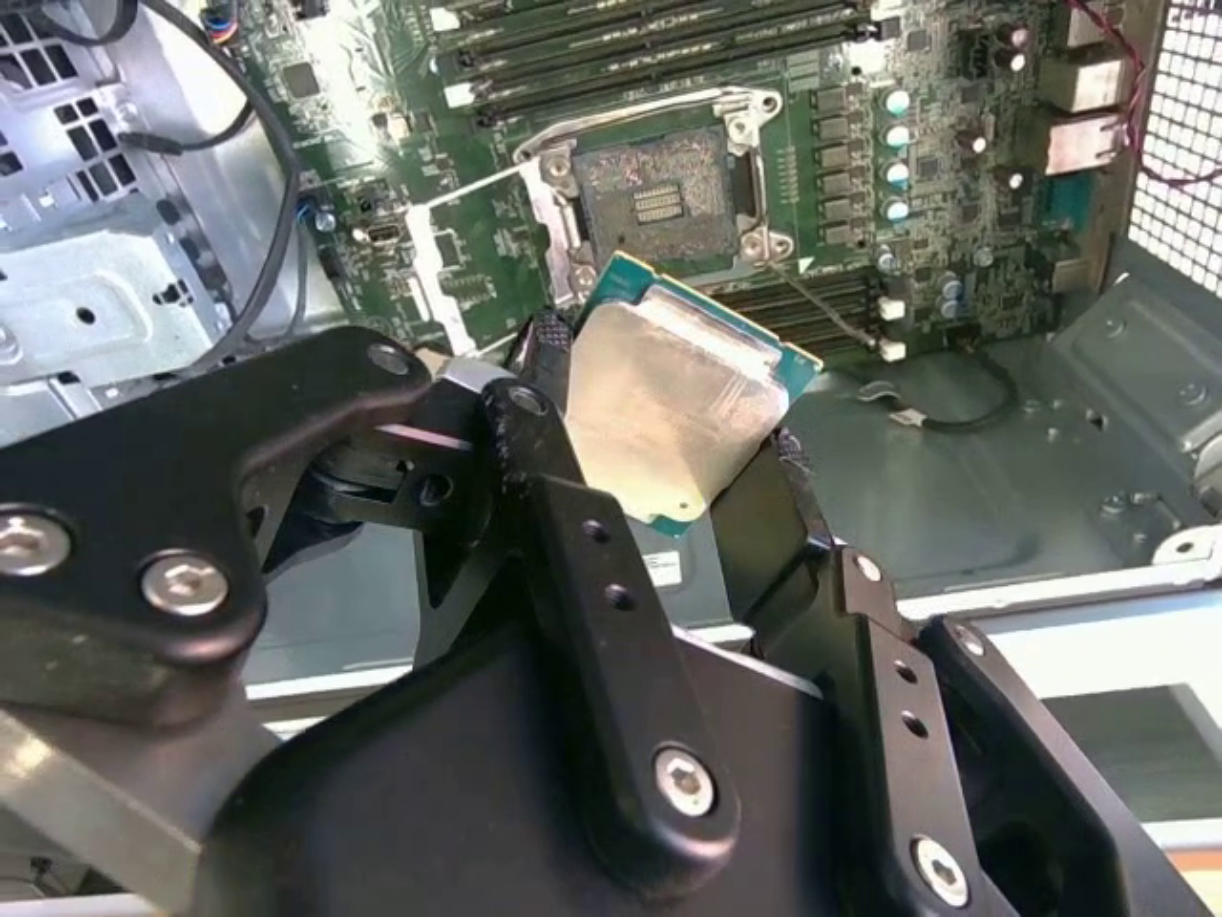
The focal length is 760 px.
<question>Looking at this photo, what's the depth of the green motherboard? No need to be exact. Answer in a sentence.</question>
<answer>The z-distance from the camera to the green motherboard is 0.30 m.</answer>
